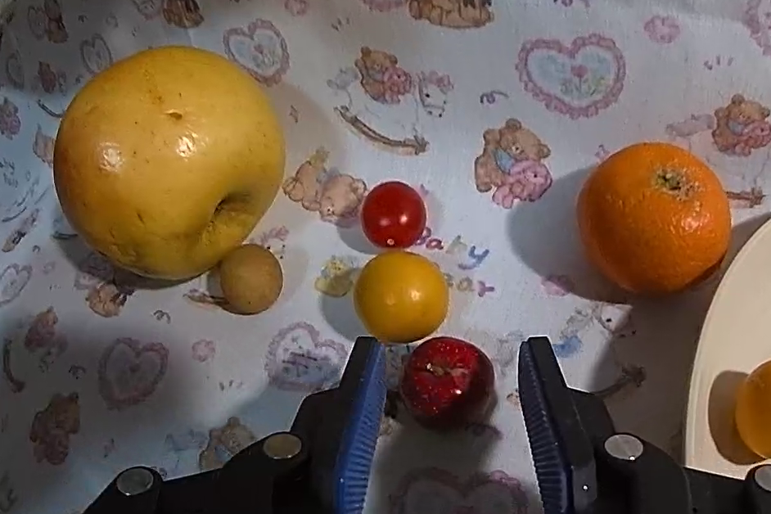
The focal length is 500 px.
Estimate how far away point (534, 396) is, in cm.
10.0
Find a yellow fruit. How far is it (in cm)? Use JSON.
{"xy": [167, 162], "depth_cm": 13.5}
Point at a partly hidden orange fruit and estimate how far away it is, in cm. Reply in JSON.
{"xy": [654, 210], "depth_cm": 13.4}
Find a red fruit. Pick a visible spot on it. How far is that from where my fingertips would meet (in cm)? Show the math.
Where the fingertips would meet: pixel (455, 360), depth ≈ 12.9 cm
Red fruit: pixel (444, 387), depth ≈ 12.5 cm
Forward = object depth − fingertip depth = 12.5 − 12.9 = -0.4 cm
Right of the fingertips ≈ -0.3 cm
Down from the fingertips ≈ 0.6 cm
Distance = √(forward² + right² + down²) = √((-0.4)² + (-0.3)² + 0.6²) = 0.8 cm
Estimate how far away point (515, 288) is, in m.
0.167
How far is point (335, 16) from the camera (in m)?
0.172
